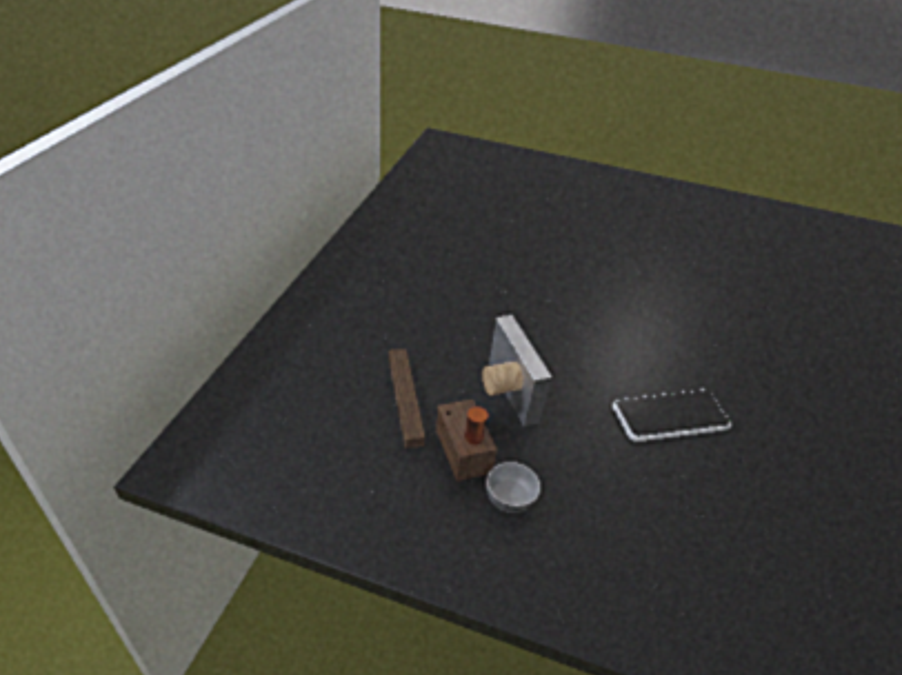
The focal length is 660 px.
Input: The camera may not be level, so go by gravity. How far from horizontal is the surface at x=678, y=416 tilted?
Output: about 0°
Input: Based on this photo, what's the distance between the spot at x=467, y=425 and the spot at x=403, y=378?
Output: about 17.0 centimetres
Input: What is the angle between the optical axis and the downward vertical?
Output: about 49°
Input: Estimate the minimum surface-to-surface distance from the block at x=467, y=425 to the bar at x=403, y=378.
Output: about 2.1 centimetres
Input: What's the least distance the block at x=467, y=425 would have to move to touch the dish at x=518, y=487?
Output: about 1.0 centimetres
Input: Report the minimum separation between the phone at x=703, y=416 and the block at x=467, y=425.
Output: about 20.5 centimetres
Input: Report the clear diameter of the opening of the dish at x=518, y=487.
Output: about 6.1 centimetres
